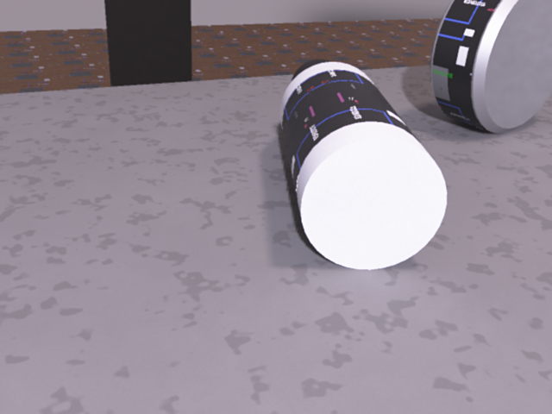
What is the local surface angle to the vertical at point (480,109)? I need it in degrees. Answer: 26
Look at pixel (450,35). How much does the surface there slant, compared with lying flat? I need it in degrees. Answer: 77
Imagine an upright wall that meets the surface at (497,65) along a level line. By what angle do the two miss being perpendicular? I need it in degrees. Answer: 90
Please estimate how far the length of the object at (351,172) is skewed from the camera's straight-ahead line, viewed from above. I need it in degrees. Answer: 5
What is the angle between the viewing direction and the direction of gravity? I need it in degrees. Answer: 64
